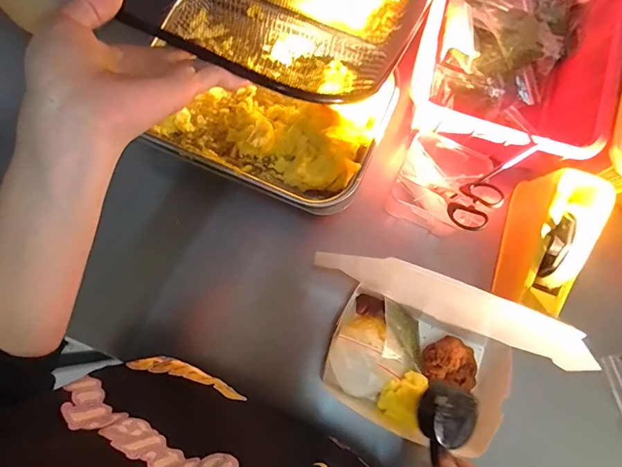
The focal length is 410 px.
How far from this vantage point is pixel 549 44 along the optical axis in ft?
1.818

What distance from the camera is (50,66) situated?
7.81 inches

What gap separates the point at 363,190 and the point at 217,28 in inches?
11.29

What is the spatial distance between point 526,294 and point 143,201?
1.489 feet

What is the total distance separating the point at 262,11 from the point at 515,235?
42.1 centimetres

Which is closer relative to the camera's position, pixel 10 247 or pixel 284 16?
pixel 10 247

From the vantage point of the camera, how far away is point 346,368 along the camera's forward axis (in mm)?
439

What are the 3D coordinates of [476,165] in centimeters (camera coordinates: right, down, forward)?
(20.5, -8.4, 50.6)

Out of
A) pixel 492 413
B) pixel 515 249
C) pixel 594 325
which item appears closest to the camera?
pixel 492 413

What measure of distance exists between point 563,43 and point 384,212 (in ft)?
1.172

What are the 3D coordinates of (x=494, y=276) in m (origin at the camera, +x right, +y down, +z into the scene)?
(0.233, 0.054, 0.516)

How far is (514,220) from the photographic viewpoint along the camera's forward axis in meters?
0.516

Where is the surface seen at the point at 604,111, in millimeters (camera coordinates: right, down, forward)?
(338, -141, 470)

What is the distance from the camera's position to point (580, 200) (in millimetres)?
446

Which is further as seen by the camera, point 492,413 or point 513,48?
point 513,48

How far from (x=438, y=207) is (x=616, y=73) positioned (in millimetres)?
255

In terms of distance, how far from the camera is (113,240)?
18.24 inches

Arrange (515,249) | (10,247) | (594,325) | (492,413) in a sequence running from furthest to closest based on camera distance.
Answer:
(594,325), (515,249), (492,413), (10,247)

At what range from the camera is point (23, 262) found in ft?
0.757

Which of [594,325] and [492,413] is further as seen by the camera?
[594,325]

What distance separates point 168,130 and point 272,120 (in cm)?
12.9

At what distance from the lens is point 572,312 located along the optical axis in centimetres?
68.3

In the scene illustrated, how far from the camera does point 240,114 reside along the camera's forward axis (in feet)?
1.687
